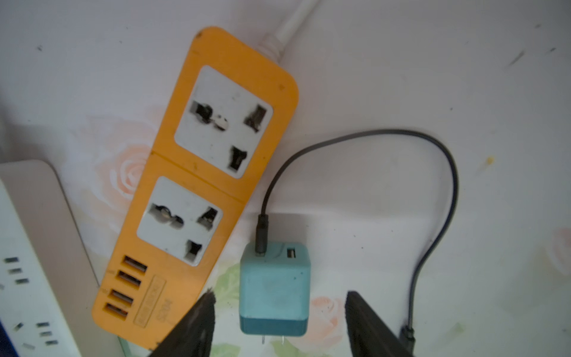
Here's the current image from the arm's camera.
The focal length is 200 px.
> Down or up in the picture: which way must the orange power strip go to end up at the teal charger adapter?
down
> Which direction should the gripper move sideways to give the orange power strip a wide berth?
right
